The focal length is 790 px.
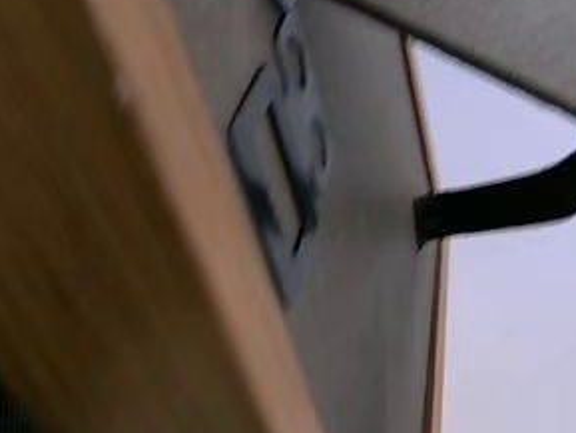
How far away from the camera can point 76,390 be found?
0.068 meters

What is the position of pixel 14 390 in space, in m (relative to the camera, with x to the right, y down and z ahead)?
(-0.024, 0.016, 0.069)

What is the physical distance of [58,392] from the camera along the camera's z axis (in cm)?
6.8

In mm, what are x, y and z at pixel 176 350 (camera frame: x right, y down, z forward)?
(-9, 11, 63)

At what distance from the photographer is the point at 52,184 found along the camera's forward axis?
5.8 cm

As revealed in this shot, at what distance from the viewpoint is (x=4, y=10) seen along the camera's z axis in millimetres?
54

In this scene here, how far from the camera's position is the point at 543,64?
0.322 ft

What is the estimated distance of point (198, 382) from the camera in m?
0.064

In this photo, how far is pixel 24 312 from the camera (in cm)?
6.4

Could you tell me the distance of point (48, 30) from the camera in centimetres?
5.5

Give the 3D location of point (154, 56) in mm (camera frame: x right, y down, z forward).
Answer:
(-10, -12, 60)

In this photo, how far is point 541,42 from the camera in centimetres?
9.9
